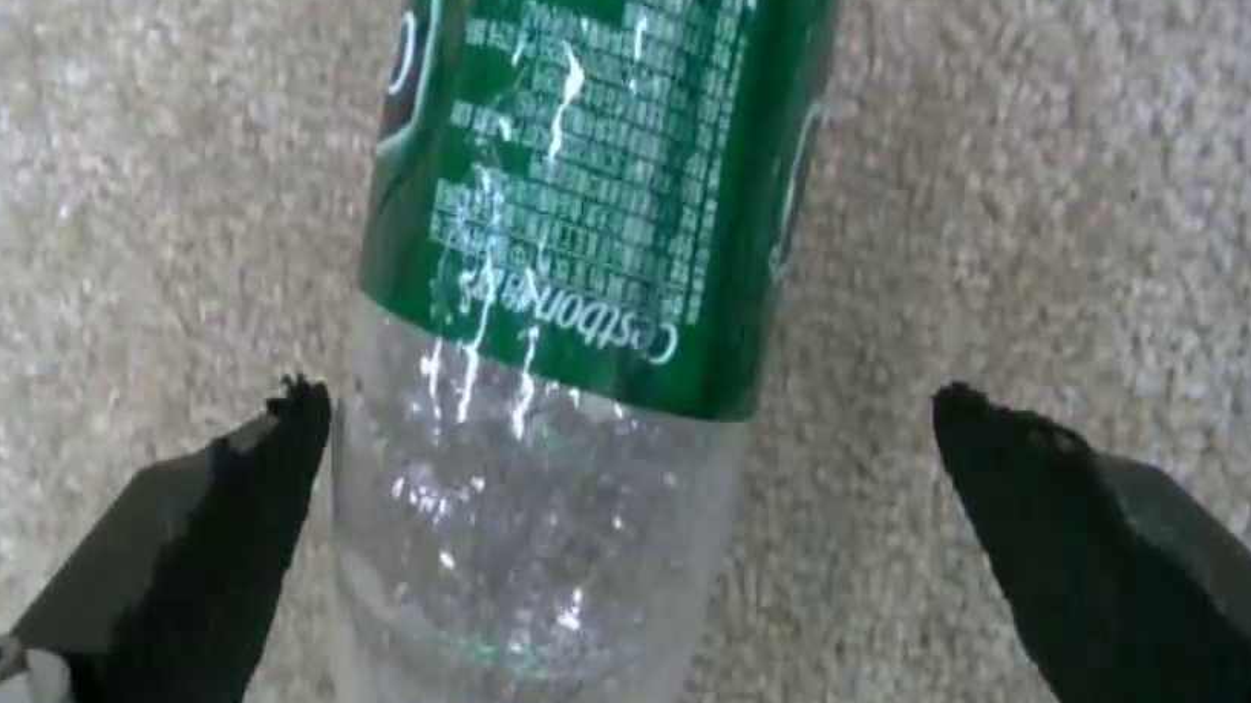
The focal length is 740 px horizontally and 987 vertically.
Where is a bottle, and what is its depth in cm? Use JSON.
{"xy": [573, 366], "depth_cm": 8.9}
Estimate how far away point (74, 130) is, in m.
0.149
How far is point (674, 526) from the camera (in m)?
0.098
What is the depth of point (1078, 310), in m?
0.134
